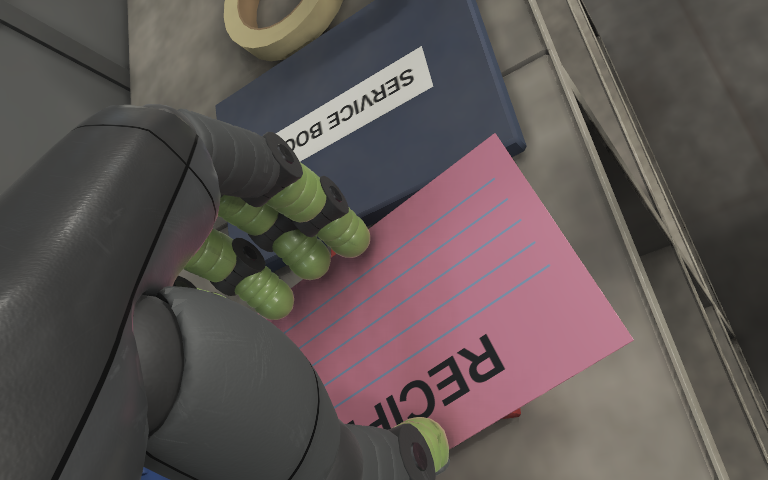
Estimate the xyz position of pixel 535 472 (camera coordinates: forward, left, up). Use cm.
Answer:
(29.0, -6.9, -10.5)

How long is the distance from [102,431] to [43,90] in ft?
1.595

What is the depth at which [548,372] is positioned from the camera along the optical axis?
0.171 meters

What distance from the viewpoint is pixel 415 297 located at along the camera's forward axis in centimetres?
20.0

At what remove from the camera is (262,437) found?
0.102 m

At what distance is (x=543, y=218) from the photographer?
0.605 ft

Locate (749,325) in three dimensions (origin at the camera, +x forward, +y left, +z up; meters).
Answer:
(1.222, -0.698, -0.163)

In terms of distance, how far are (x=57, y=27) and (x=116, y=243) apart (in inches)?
20.24

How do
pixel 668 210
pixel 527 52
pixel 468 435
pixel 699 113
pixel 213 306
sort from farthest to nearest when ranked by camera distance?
pixel 699 113
pixel 668 210
pixel 527 52
pixel 468 435
pixel 213 306

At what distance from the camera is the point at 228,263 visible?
20.2cm

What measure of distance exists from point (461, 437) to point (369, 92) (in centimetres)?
25.3

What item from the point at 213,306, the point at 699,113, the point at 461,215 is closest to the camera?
the point at 213,306

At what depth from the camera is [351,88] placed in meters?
0.394

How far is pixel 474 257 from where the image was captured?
193 millimetres

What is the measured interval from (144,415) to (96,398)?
0.034 ft

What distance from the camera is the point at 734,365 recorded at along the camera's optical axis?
2.852 ft

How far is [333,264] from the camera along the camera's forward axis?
221mm

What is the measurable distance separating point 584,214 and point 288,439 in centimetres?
23.7

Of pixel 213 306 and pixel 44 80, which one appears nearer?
pixel 213 306

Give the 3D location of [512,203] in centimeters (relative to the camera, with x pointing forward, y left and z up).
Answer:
(19.1, -3.8, 1.1)

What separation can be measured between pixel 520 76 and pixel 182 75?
0.300m

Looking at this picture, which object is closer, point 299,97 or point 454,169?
point 454,169

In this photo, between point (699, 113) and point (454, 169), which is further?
point (699, 113)
